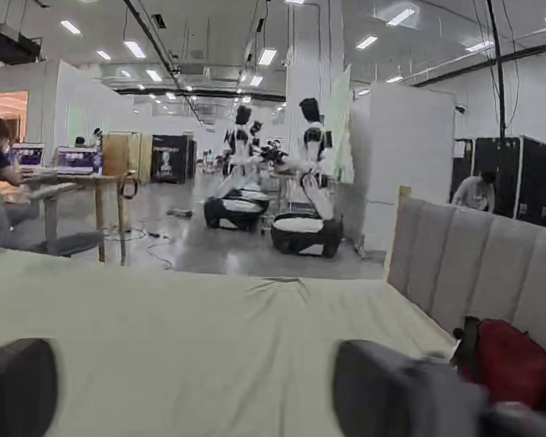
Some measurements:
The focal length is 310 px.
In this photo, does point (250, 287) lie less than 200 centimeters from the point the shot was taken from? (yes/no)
Yes.
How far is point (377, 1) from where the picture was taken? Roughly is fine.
~590 centimeters.
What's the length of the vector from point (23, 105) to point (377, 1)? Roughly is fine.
~858 centimeters.
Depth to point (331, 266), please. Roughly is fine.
~285 centimeters.
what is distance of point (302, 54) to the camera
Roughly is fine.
~565 centimeters.
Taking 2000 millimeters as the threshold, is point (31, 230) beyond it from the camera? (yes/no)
No.
